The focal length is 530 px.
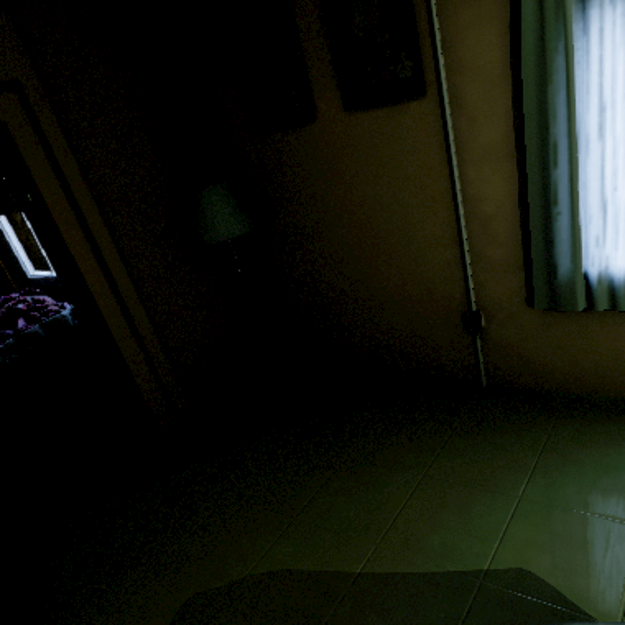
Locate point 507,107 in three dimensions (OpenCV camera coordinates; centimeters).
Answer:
(91, -93, 254)

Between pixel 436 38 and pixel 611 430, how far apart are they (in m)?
2.09

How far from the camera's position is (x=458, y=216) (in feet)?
9.55

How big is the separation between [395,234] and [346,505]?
160cm

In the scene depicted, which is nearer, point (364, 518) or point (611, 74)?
point (611, 74)

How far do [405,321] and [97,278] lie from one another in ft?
6.31

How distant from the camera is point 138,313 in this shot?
11.4 feet

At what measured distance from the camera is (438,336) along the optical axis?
3330 millimetres

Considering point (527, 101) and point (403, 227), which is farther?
point (403, 227)

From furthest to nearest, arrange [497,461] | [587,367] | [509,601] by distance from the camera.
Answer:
1. [587,367]
2. [497,461]
3. [509,601]

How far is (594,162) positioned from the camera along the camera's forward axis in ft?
7.73

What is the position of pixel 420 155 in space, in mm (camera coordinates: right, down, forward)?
(581, -814, 2892)

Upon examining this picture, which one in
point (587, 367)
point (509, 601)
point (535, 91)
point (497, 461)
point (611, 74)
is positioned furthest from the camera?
point (587, 367)

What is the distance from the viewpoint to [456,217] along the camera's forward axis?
115 inches

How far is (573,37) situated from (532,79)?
0.68 ft

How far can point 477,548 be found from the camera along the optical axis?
215 cm

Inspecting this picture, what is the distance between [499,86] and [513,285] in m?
0.99

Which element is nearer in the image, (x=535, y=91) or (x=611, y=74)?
(x=611, y=74)

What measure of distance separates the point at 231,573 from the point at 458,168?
91.4 inches

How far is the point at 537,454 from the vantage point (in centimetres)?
257

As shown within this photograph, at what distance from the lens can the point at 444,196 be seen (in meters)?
2.91

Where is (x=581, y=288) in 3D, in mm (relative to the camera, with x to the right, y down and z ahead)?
(1363, -108, 2632)

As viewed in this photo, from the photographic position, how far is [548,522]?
2171 millimetres
